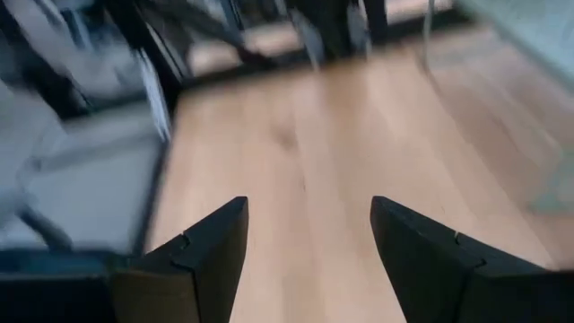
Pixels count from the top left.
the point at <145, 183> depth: 49.9 centimeters.
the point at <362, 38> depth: 57.6 centimeters.
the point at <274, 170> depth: 45.0 centimeters.
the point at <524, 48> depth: 28.3 centimeters.
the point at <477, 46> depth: 52.4 centimeters.
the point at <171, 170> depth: 50.5 centimeters.
